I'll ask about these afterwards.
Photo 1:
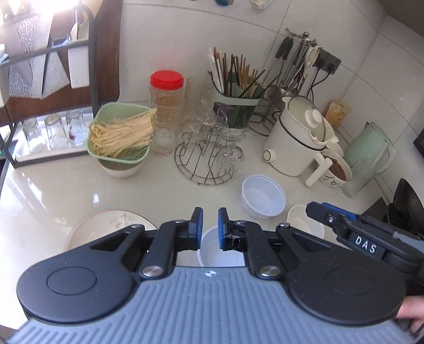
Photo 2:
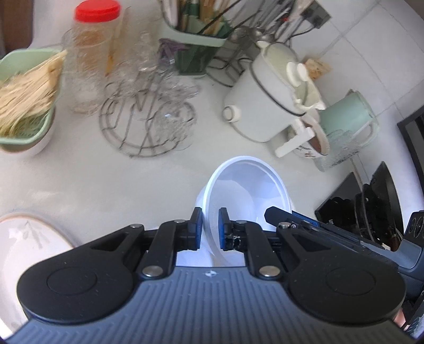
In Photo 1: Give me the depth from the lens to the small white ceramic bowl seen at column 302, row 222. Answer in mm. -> 474 millimeters
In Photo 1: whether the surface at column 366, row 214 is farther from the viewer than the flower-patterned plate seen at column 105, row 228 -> Yes
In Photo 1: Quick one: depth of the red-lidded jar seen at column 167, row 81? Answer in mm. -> 463 millimeters
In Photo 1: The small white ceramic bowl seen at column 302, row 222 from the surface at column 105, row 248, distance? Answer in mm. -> 504 millimeters
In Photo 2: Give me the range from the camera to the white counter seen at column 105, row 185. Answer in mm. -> 277 millimeters
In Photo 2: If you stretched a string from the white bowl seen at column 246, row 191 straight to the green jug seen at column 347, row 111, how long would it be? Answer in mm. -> 579 millimeters
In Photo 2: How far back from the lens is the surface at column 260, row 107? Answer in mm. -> 390 millimeters
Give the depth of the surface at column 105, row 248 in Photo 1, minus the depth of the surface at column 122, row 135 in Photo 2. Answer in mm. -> -248 millimeters
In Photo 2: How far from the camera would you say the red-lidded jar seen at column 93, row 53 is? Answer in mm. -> 214 millimeters
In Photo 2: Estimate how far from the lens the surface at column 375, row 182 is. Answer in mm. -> 476 millimeters
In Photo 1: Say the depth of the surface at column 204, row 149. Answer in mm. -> 564 millimeters
